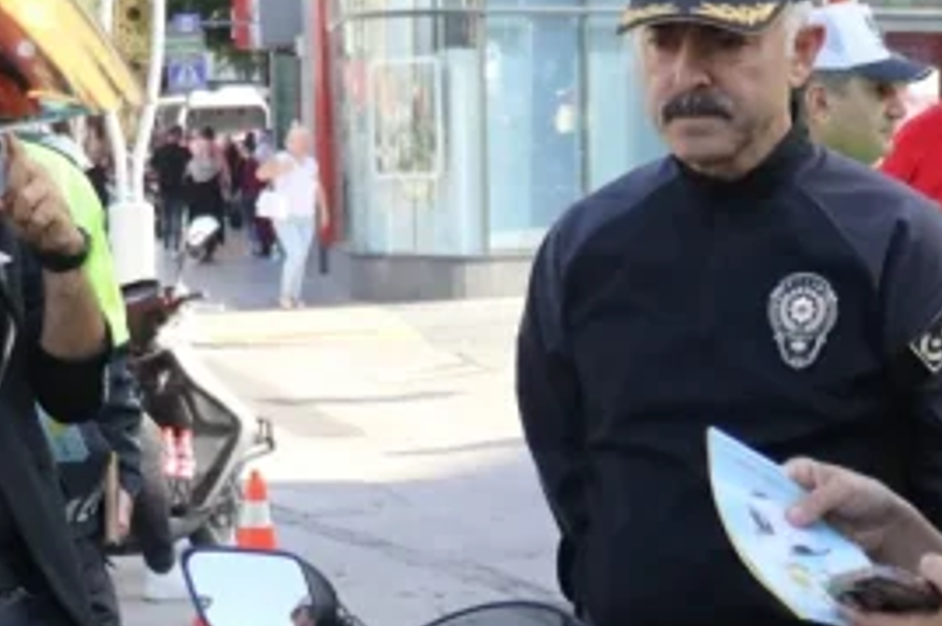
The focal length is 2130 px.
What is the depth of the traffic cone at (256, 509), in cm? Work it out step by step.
Edges: (252, 470), (264, 550)
Actual size ~ 30.9 cm
Apparent size = sqrt((264 - 252)**2 + (550 - 470)**2) = 81 px
Distance = focal length * actual size / apparent size = 2130 * 30.9 / 81 = 812.6 cm
